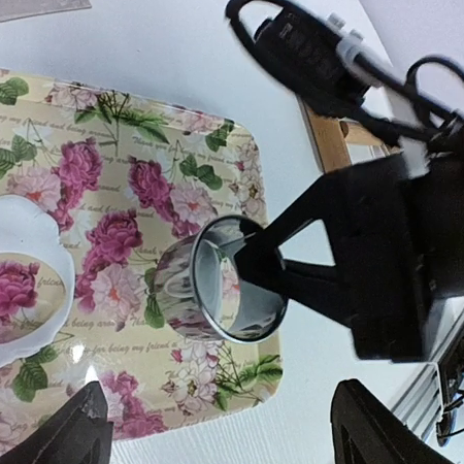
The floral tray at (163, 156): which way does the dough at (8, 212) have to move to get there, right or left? Right.
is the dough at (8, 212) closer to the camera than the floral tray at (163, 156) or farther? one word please Closer.
